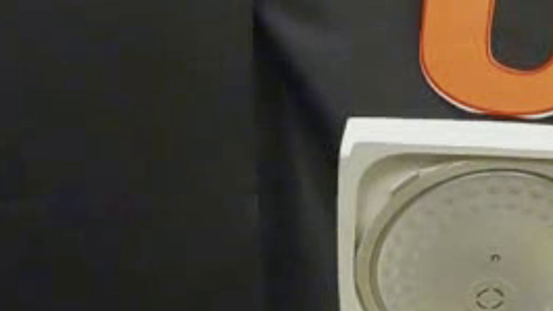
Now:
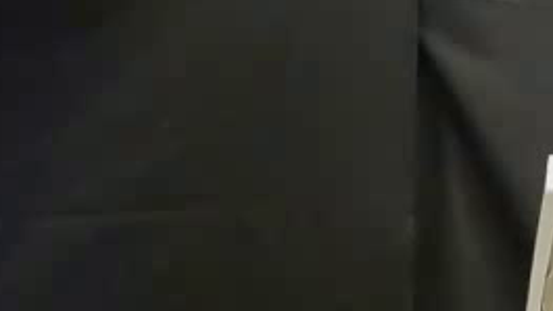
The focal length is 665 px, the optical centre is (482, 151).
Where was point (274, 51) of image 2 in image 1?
[103, 31]
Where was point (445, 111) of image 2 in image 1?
[285, 88]
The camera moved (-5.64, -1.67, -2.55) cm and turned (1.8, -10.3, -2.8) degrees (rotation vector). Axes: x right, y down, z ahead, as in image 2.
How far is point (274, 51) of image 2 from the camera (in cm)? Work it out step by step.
Match in image 1: (103, 31)
Lens distortion: too large to triangulate
Depth ≈ 82.7 cm
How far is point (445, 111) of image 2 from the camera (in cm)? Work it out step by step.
Match in image 1: (285, 88)
Lens distortion: too large to triangulate
Depth ≈ 103.8 cm
